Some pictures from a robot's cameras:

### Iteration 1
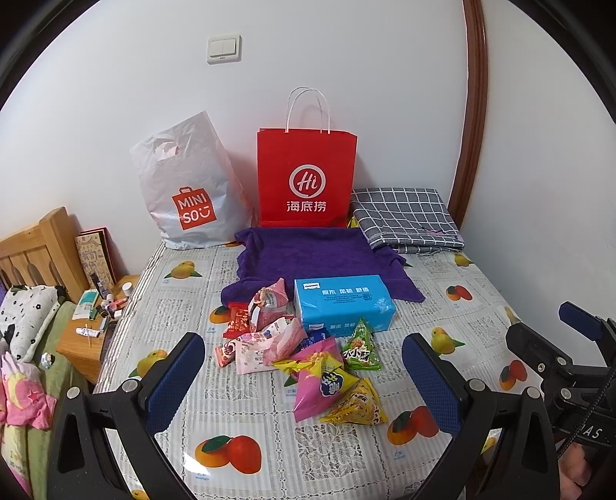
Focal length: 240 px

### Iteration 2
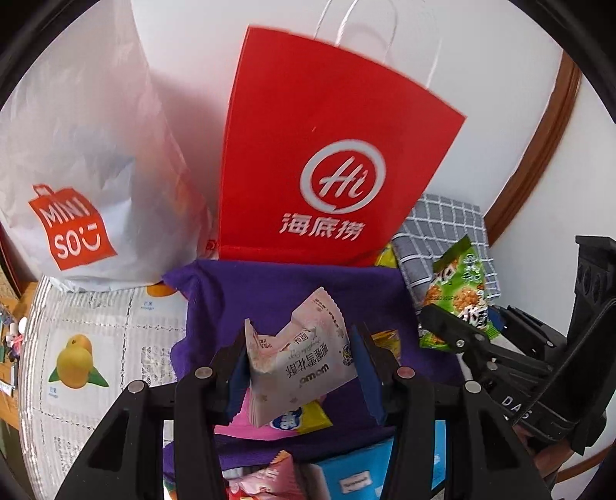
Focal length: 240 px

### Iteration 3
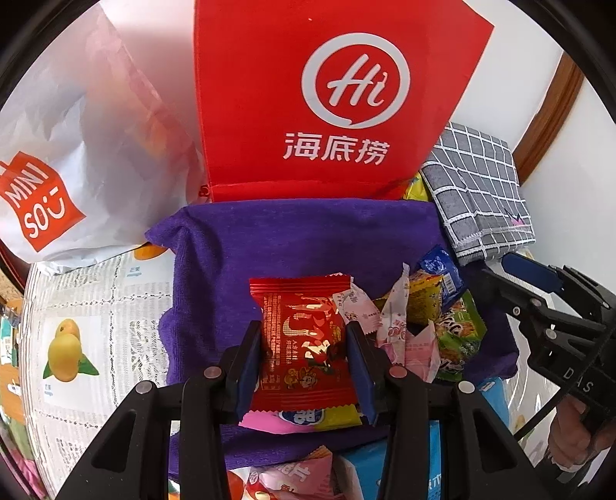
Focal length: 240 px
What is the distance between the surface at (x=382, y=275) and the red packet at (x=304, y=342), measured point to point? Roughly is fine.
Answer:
Estimated: 16 cm.
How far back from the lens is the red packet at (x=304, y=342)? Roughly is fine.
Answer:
Looks like 10 cm.
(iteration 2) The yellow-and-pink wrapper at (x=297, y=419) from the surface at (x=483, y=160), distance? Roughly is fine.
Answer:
Close to 59 cm.
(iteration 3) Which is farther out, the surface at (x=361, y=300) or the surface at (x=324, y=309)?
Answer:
The surface at (x=361, y=300) is farther.
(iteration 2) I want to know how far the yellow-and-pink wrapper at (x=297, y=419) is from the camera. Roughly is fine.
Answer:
The camera is 17 cm from the yellow-and-pink wrapper at (x=297, y=419).
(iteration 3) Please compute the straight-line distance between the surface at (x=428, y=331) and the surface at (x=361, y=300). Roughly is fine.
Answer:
Looks like 6 cm.
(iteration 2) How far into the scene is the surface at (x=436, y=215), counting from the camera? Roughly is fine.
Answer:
Somewhere near 41 cm.
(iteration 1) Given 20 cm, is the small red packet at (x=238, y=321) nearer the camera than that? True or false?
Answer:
false
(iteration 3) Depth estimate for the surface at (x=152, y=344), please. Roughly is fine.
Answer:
Roughly 16 cm from the viewpoint.
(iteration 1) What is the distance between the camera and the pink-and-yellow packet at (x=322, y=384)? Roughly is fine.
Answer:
Somewhere near 25 cm.
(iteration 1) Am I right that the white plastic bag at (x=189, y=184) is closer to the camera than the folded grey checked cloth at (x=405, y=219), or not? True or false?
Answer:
true
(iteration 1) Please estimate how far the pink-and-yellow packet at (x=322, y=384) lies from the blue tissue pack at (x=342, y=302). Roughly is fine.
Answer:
approx 14 cm
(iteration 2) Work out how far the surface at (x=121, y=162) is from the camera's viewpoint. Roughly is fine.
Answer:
Roughly 12 cm.
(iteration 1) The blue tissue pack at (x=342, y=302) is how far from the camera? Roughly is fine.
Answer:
Looks like 36 cm.
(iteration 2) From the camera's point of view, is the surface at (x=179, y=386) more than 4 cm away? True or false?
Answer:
true
